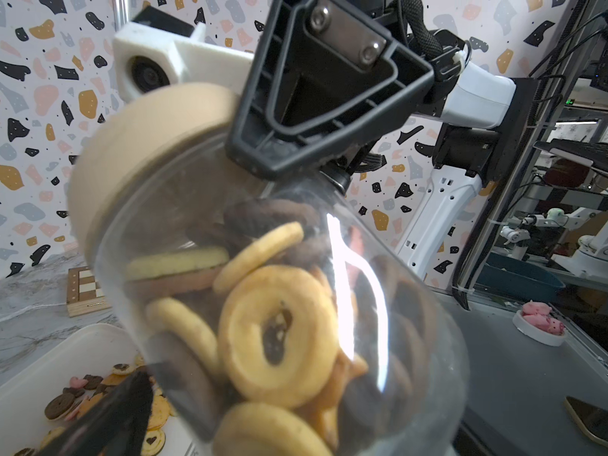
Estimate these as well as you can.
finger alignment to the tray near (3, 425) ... 329 millimetres left; 235 millimetres down
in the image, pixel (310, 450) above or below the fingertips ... below
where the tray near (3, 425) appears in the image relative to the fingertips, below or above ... below
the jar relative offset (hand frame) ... 18 millimetres right; 40 millimetres up; 19 millimetres back
